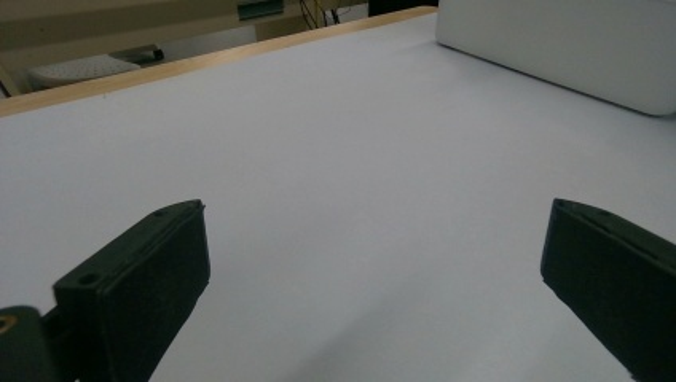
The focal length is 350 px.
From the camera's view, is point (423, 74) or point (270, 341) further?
point (423, 74)

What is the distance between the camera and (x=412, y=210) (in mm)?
213

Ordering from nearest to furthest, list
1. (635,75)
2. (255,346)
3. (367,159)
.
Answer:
(255,346) < (367,159) < (635,75)

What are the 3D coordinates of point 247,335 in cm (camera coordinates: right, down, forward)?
(-3.9, 6.4, 15.2)

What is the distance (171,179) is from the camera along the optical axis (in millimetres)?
233

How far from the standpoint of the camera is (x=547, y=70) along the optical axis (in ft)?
1.160

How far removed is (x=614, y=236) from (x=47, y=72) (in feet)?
6.507

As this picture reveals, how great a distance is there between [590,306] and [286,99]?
0.943 ft

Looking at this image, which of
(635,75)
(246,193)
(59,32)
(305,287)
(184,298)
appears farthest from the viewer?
(59,32)

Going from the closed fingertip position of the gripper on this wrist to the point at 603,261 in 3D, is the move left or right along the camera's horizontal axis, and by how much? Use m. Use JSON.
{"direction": "right", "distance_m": 0.046}

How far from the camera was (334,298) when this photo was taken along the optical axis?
0.545 ft

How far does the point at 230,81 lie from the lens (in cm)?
35.0

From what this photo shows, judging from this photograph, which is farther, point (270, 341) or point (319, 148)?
point (319, 148)

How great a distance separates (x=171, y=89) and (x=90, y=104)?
0.230 feet

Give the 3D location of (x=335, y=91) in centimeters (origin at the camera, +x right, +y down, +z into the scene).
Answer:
(-0.1, -9.6, 33.6)

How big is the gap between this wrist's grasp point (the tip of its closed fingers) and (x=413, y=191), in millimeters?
120

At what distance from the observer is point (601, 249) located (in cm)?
7.3

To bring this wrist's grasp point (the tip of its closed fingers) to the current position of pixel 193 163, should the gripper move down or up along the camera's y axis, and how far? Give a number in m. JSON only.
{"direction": "up", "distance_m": 0.026}

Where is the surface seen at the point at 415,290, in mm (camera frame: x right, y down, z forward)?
(39, 50, 170)

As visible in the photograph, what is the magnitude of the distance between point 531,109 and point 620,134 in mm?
71

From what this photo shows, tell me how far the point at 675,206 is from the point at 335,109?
0.249 m

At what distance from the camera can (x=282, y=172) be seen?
239 millimetres

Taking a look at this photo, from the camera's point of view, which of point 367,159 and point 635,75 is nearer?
point 367,159

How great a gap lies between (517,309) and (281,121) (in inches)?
8.55

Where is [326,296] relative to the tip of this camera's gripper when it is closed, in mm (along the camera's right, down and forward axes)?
(-16, 45, 55)

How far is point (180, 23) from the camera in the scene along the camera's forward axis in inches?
49.52

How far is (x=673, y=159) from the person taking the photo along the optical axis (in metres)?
0.260
